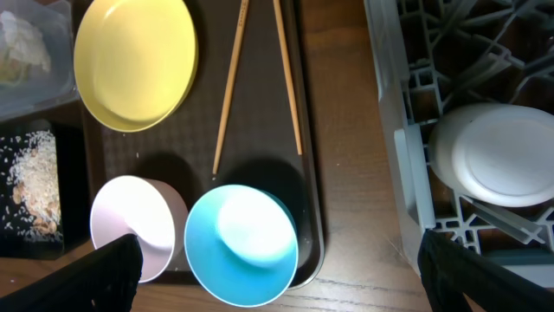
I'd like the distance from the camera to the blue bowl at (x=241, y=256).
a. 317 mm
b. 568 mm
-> a
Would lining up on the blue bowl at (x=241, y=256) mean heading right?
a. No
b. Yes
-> a
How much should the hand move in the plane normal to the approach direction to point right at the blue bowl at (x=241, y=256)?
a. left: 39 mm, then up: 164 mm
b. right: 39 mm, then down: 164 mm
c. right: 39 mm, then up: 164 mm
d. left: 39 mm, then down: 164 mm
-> d
